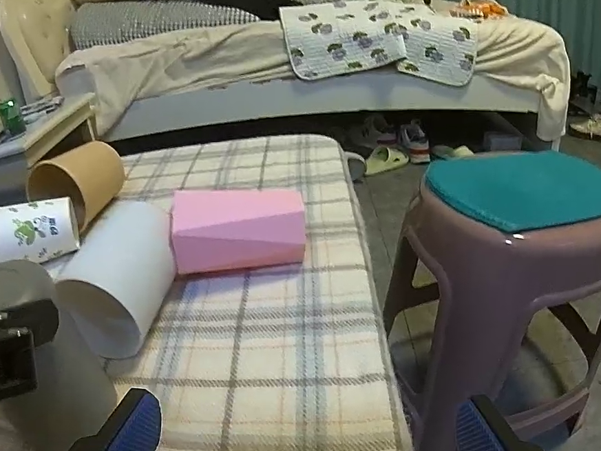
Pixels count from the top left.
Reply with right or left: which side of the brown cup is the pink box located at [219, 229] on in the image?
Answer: right
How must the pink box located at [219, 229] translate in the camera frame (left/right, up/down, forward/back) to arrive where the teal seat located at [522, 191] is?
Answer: right: 339mm, up: 78mm and forward: 198mm
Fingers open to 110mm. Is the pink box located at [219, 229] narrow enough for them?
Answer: yes
